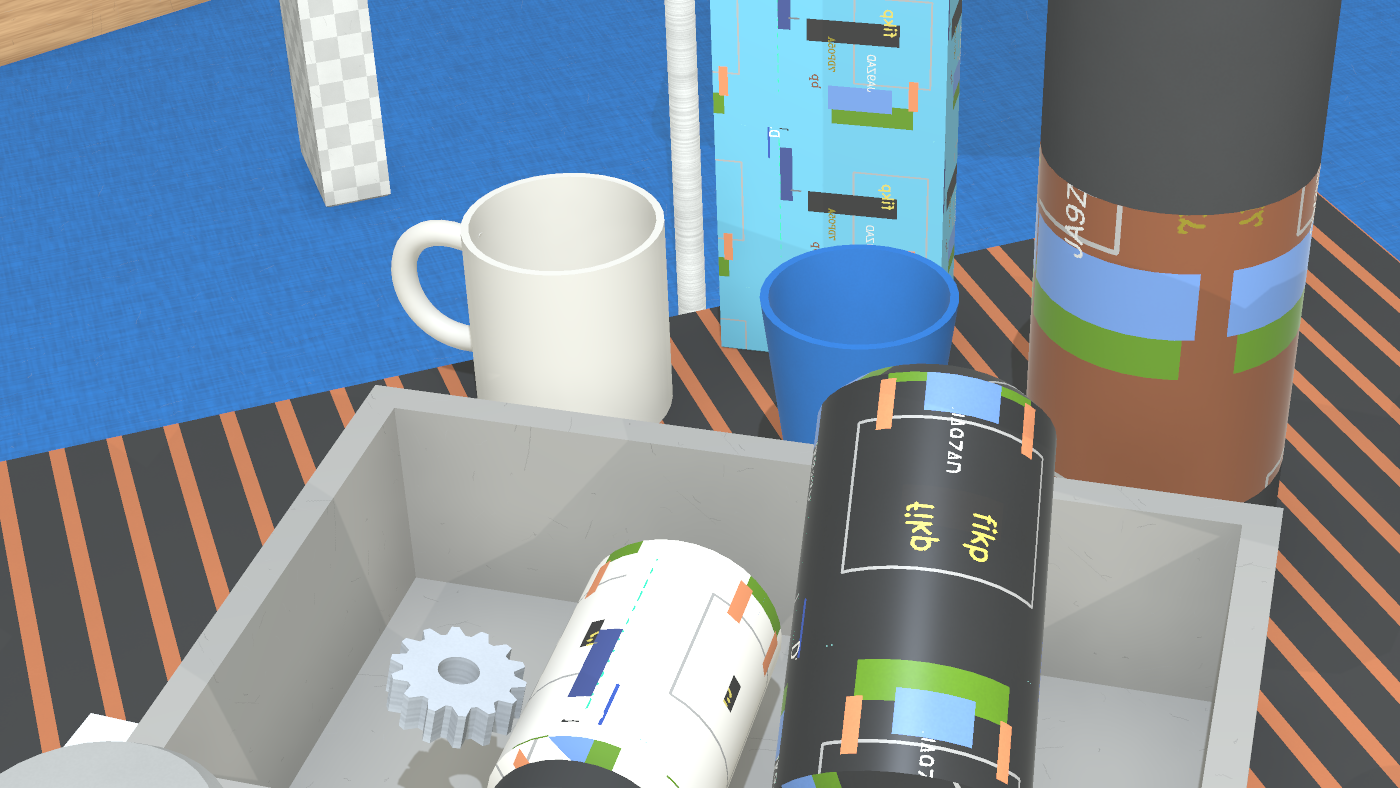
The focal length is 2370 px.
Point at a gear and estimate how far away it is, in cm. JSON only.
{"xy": [455, 687], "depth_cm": 68.3}
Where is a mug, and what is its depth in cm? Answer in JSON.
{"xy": [556, 316], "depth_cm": 85.9}
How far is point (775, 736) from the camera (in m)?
0.755
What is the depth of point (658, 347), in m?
0.892
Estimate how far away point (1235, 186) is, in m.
0.715
